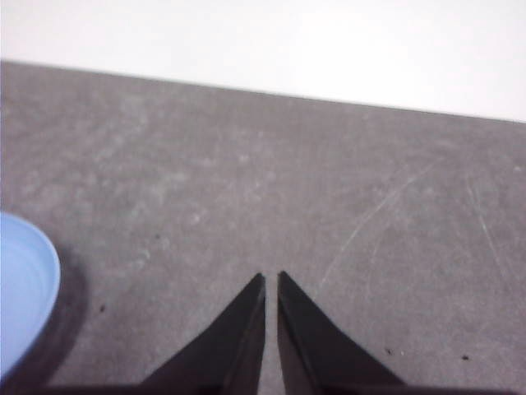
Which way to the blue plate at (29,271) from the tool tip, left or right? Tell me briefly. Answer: From what I can see, left.
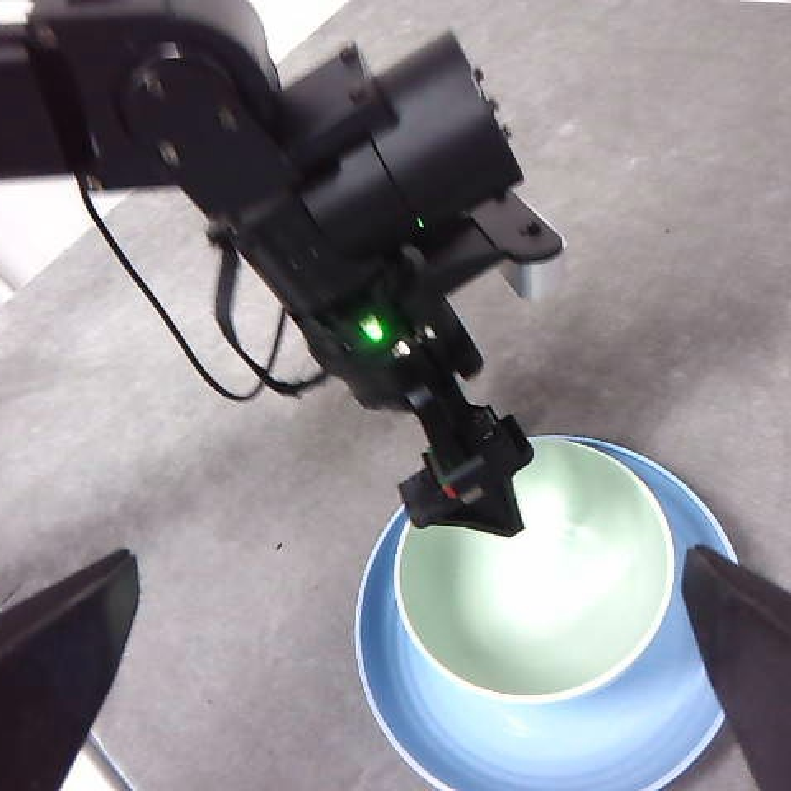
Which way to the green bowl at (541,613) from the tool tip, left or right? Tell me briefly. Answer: From what I can see, right.
